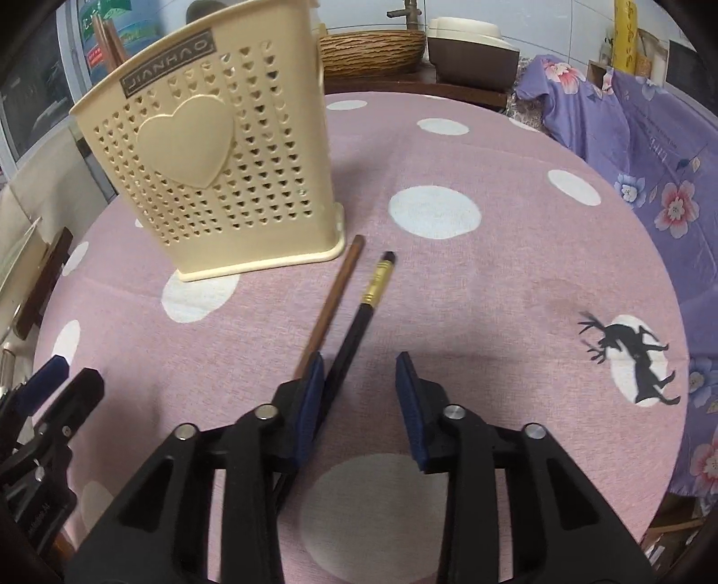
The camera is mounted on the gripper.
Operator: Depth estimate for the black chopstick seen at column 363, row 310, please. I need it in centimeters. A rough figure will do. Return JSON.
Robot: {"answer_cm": 15}
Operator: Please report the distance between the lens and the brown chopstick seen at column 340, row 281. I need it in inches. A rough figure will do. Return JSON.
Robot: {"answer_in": 6}
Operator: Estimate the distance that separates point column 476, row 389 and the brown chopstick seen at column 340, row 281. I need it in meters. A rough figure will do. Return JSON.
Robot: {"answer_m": 0.10}
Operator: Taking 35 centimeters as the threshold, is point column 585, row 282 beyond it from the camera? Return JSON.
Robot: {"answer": false}
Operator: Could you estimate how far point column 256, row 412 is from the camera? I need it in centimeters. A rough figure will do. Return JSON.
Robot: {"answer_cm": 8}
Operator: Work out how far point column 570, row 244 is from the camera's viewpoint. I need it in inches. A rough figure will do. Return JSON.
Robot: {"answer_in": 7}
